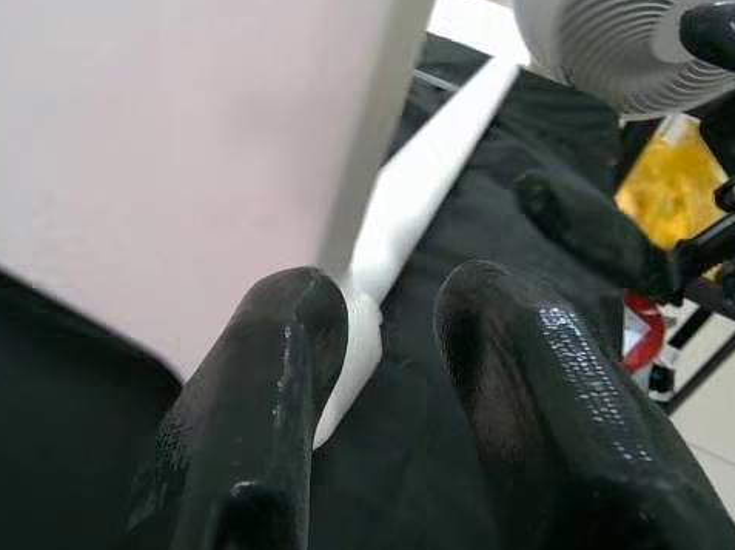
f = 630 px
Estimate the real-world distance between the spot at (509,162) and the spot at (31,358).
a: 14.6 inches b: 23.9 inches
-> a
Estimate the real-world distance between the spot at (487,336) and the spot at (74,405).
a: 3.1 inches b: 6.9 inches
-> b
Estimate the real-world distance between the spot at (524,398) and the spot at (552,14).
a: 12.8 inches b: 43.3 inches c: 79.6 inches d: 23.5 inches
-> d
